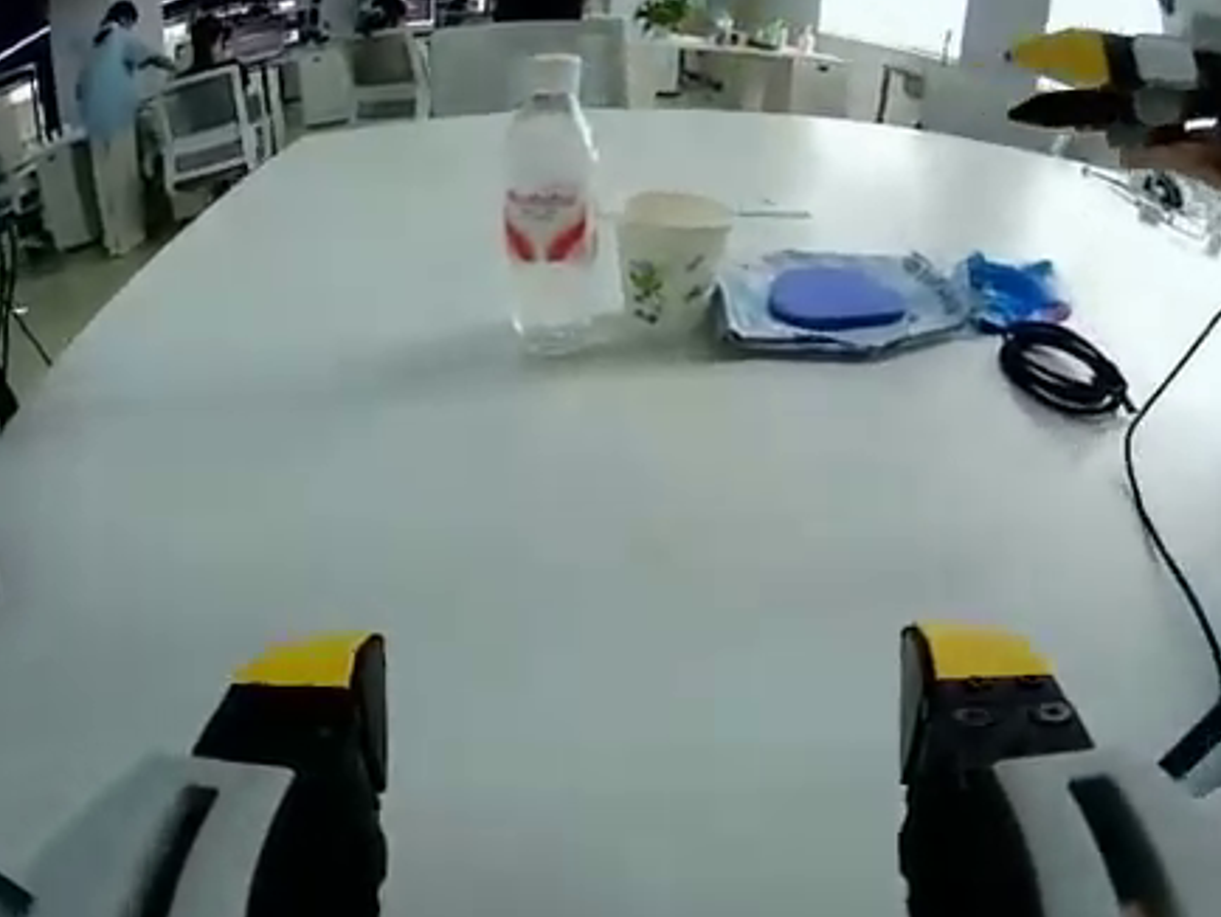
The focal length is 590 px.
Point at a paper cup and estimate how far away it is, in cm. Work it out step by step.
Location: (670, 234)
Endpoints: (620, 249), (715, 274)
Apparent span = √((715 - 620)² + (274 - 249)²) = 98 px
Physical span ≈ 6.0 cm
Depth = focal length · physical span / apparent span = 590 · 6.0 / 98 = 36.1 cm
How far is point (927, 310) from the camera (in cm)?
41.5
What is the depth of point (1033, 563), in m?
0.234
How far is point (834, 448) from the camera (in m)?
0.303
